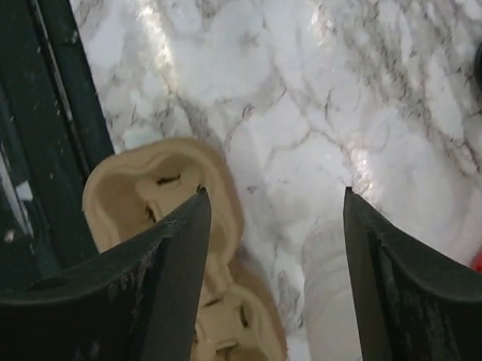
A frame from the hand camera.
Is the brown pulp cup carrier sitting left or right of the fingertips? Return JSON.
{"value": "left"}
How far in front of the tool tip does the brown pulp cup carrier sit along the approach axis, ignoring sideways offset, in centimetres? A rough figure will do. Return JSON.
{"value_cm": 11}
